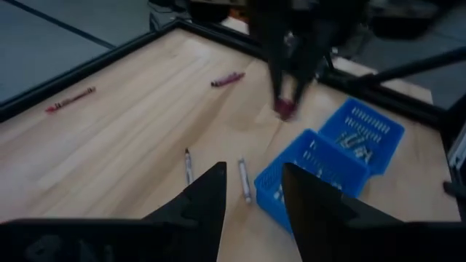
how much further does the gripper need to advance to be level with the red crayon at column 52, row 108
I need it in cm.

~29.5 cm

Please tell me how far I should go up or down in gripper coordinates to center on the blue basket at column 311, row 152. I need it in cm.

11.4 cm down

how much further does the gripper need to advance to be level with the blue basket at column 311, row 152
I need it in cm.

~27.2 cm

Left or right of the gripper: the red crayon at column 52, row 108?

left

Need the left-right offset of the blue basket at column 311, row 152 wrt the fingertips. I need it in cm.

12.0 cm right

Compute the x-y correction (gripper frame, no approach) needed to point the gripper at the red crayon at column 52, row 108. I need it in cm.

32.5 cm left / 4.3 cm down

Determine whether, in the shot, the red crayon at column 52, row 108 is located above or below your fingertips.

above

